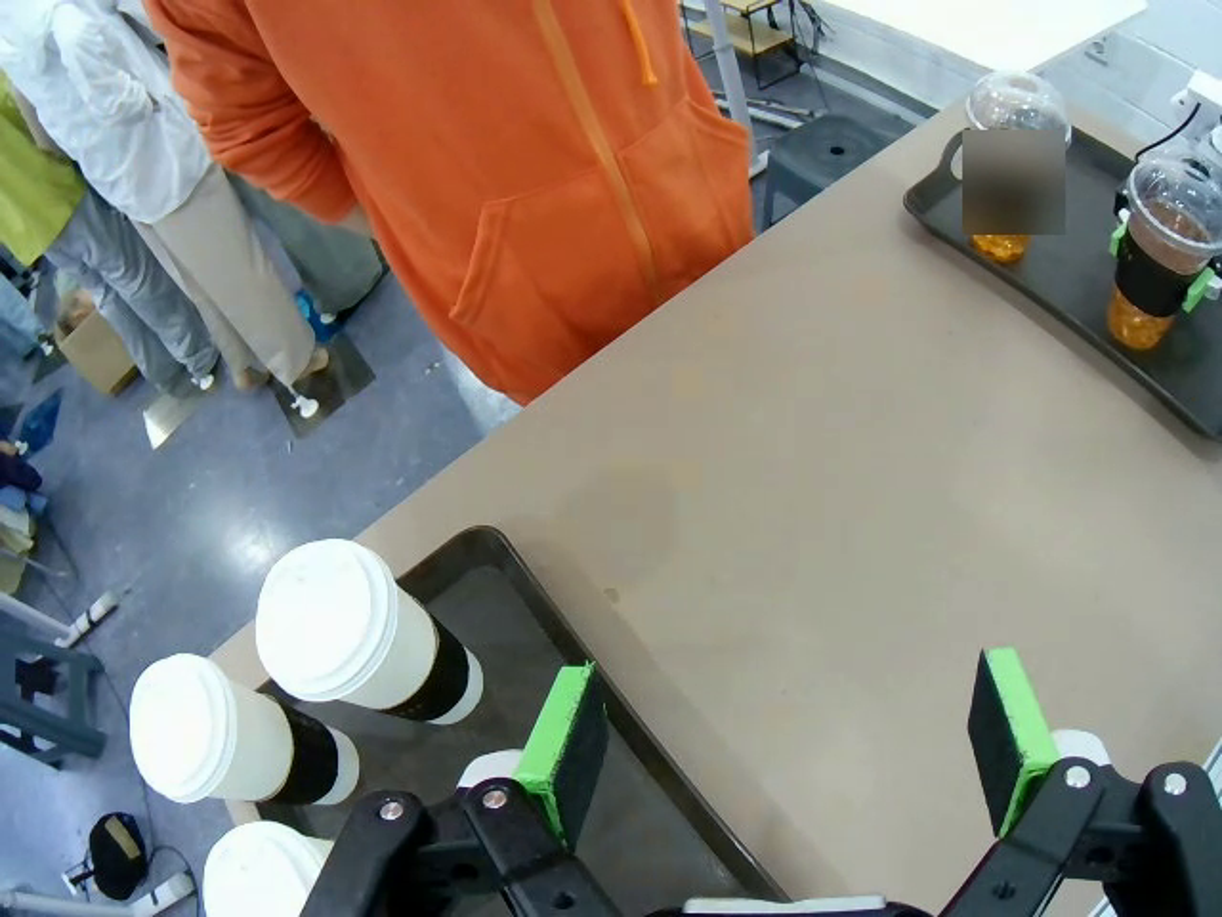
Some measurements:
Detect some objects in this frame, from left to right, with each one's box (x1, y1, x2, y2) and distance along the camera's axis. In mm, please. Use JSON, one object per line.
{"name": "cardboard box", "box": [55, 309, 137, 395], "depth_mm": 2046}
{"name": "white paper cup", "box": [130, 653, 359, 804], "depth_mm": 320}
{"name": "white paper cup", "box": [202, 821, 334, 917], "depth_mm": 282}
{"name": "white paper cup", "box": [256, 539, 483, 724], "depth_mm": 336}
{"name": "black tray", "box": [258, 527, 783, 913], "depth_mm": 405}
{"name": "dark gray stool", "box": [764, 115, 886, 227], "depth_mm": 1447}
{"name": "black tray", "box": [903, 130, 1222, 439], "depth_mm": 529}
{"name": "clear plastic cup", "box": [966, 71, 1073, 264], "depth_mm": 441}
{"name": "clear plastic cup", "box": [1107, 151, 1222, 352], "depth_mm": 346}

